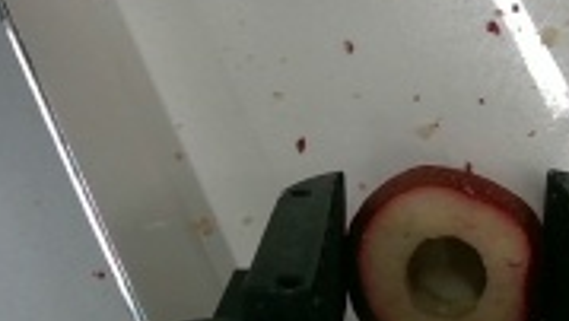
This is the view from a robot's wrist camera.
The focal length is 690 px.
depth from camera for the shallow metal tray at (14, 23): 11.6cm
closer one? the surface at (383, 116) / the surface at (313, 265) The surface at (313, 265)
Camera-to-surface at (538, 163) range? 10.7cm
